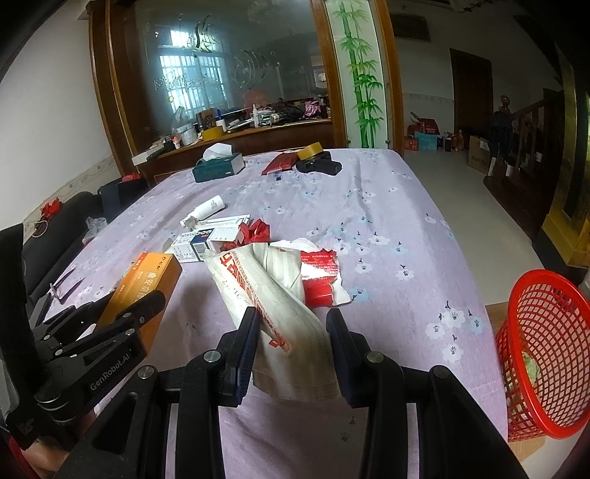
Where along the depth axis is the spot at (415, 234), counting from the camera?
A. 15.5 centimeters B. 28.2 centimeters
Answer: B
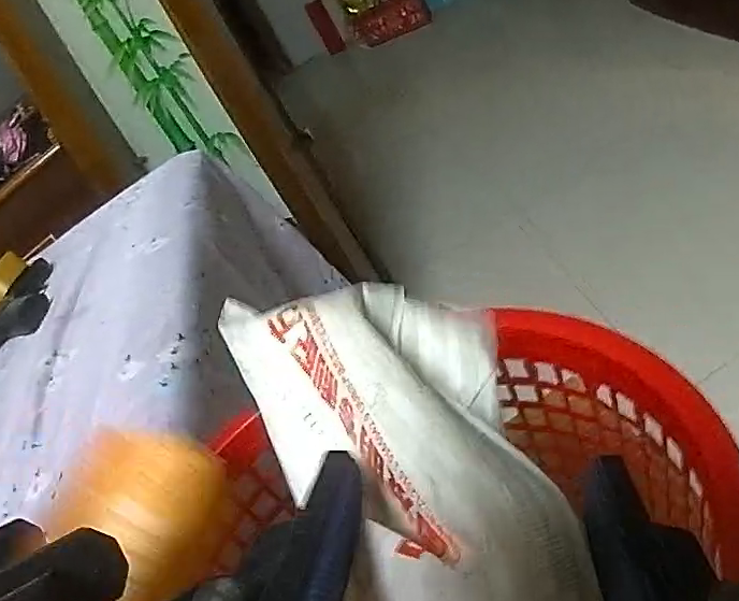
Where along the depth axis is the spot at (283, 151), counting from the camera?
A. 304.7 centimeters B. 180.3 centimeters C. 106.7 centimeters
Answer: C
